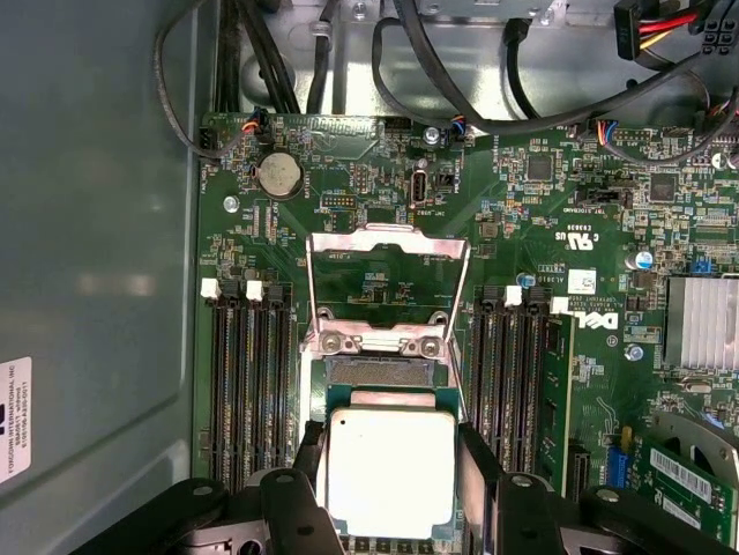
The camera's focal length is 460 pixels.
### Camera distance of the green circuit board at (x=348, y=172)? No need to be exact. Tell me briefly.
221 mm.

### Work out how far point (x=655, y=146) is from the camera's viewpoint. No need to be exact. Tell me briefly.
Approximately 217 mm.

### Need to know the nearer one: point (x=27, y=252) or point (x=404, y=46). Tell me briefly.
Pretty sure it's point (x=27, y=252).

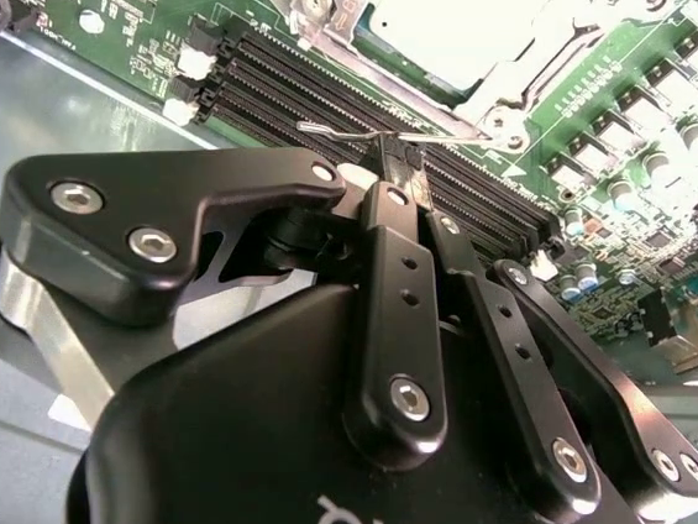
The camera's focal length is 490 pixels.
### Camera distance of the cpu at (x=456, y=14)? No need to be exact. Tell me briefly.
140 mm.

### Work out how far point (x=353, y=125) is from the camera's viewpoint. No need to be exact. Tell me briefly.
Approximately 178 mm.

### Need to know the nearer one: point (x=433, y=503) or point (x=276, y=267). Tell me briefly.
Pretty sure it's point (x=433, y=503).

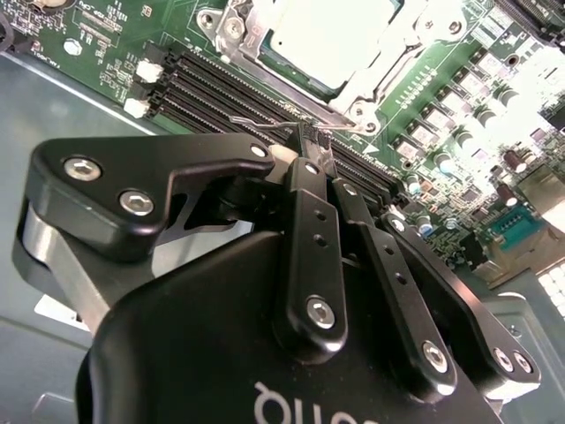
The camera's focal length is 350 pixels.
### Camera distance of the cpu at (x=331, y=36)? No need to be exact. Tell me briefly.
153 mm.

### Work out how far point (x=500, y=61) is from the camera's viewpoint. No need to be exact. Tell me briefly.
Approximately 155 mm.

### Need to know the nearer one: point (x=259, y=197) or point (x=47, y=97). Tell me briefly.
Pretty sure it's point (x=259, y=197).

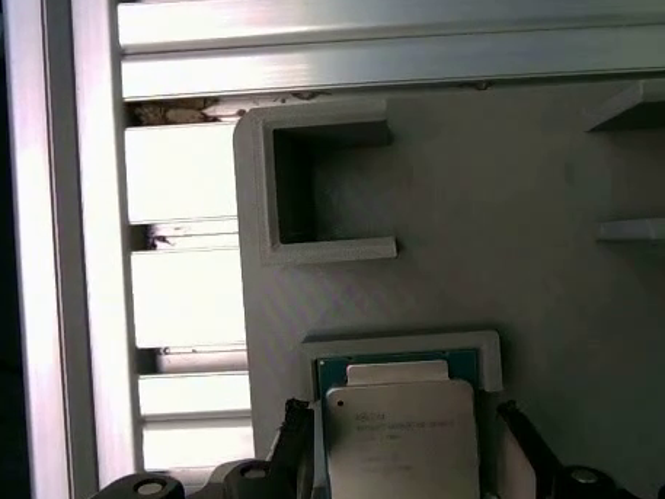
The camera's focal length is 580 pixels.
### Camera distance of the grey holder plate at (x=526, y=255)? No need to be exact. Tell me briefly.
172 mm.

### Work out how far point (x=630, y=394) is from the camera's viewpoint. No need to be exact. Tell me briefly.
Approximately 170 mm.

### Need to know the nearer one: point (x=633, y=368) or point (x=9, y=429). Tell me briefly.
Pretty sure it's point (x=633, y=368).

